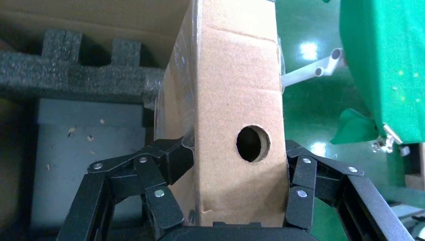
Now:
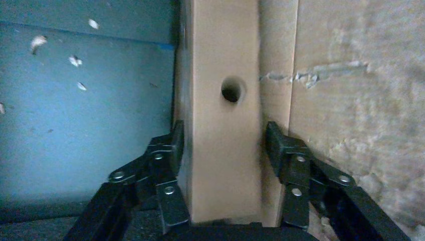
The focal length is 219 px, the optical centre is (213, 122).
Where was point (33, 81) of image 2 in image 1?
[67, 151]
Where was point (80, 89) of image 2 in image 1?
[91, 153]
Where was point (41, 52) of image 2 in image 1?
[73, 135]
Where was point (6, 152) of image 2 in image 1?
[47, 191]
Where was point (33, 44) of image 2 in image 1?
[69, 131]
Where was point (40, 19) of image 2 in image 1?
[74, 120]
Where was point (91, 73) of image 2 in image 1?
[98, 144]
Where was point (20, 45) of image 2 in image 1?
[62, 133]
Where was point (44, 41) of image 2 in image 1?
[74, 129]
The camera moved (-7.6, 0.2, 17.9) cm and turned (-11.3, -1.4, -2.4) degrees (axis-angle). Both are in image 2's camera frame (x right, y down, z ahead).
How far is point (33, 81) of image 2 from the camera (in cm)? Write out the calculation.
Same point in image 1: (67, 151)
Lens distortion: small
Corrected for the turn = (67, 151) rotated by (11.3, 1.4, 2.4) degrees = (75, 102)
Disparity in x = 75 - 33 = 42 px
Pixels from centre = 75 - 213 = -138 px
Depth = (focal length * move right - pixels from centre * move ahead) / disparity = (219 * (-7.6) - (-138) * 17.9) / 42 = (-1664.4 - (-2470.2)) / 42 = 805.8 / 42 = 19.2 cm
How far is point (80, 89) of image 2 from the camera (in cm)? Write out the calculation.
Same point in image 1: (91, 153)
Lens distortion: small
Corrected for the turn = (91, 153) rotated by (11.3, 1.4, 2.4) degrees = (98, 105)
Disparity in x = 98 - 80 = 18 px
Pixels from centre = 98 - 213 = -115 px
Depth = (focal length * move right - pixels from centre * move ahead) / disparity = (219 * (-7.6) - (-115) * 17.9) / 18 = (-1664.4 - (-2058.5)) / 18 = 394.1 / 18 = 21.9 cm
